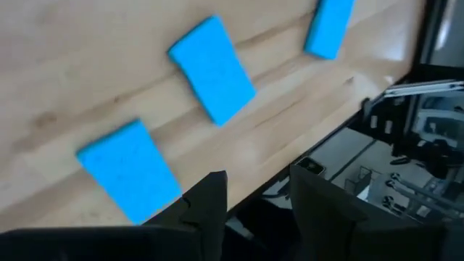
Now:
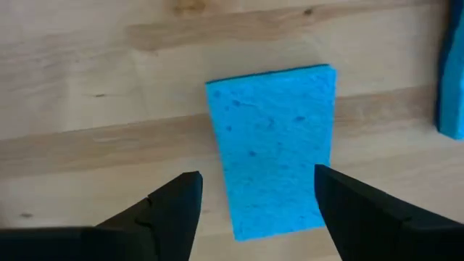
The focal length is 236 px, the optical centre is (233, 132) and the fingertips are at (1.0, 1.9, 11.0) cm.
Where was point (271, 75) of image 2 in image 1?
[111, 135]
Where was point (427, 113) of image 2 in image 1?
[204, 118]
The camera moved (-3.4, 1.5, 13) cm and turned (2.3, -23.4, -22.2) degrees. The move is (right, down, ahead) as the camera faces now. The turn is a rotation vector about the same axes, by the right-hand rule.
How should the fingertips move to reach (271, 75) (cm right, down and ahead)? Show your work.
Same point in image 1: (111, 135)
Lens distortion: small
With the camera's turn undone = (111, 135) rotated by (-2.3, 23.4, 22.2) degrees = (220, 120)
Disparity in x = 220 - 271 = -51 px
Pixels from centre = 220 - 233 = -13 px
Depth = (focal length * move right - pixels from centre * move ahead) / disparity = (236 * (-3.4) - (-13) * 13) / (-51) = (-802.4 - (-169)) / (-51) = -633.4 / (-51) = 12.4 cm
Right of the camera = (x - centre x) * depth / focal length = (271 - 233) * 12.4 / 236 = 2.0 cm
Down from the camera = (y - centre y) * depth / focal length = (75 - 132) * 12.4 / 236 = -3.0 cm
From the fingertips = (right, down, depth) - fingertips = (2.0, -3.0, 12.4) - (1.0, 1.9, 11.0) = (1.0, -4.9, 1.4) cm
Would the fingertips close on that exact spot? no
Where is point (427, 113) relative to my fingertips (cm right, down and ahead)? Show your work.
Same point in image 1: (204, 118)
Lens distortion: small
With the camera's turn undone = (204, 118) rotated by (-2.3, 23.4, 22.2) degrees = (306, 136)
Disparity in x = 306 - 427 = -121 px
Pixels from centre = 306 - 233 = 73 px
Depth = (focal length * move right - pixels from centre * move ahead) / disparity = (236 * (-3.4) - 73 * 13) / (-121) = (-802.4 - 949) / (-121) = -1751.4 / (-121) = 14.5 cm
Right of the camera ≈ 12.1 cm
Down from the camera ≈ -1.2 cm
From the fingertips = (right, down, depth) - fingertips = (12.1, -1.2, 14.5) - (1.0, 1.9, 11.0) = (11.1, -3.1, 3.5) cm
Would the fingertips close on that exact spot? no
